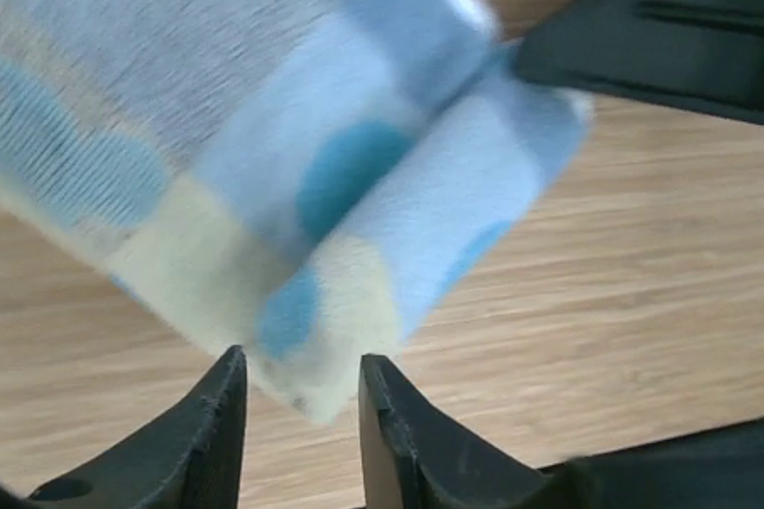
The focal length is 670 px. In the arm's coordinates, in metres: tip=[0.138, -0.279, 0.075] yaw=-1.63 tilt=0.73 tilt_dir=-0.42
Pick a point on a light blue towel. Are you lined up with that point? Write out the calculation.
Light blue towel: at (240, 92)
Spot straight below the gripper: (278, 342)
Error right in the picture ~ -0.005 m
Error up in the picture ~ 0.064 m
Picture right, in the arm's axes = (cos(yaw), sin(yaw)) = (cos(-1.63), sin(-1.63)) = (-0.059, -0.998)
Picture up, in the arm's axes = (-sin(yaw), cos(yaw)) = (0.998, -0.059)
Move = error right * picture right + error up * picture up = -0.005 * (-0.059, -0.998) + 0.064 * (0.998, -0.059) = (0.064, 0.001) m
Target = tip + move = (0.138, -0.279) + (0.064, 0.001) = (0.202, -0.278) m
Length of the move = sqrt(0.064**2 + 0.001**2) = 0.064 m
Lined up (within 0.02 m)? 0.064 >= 0.02, so no
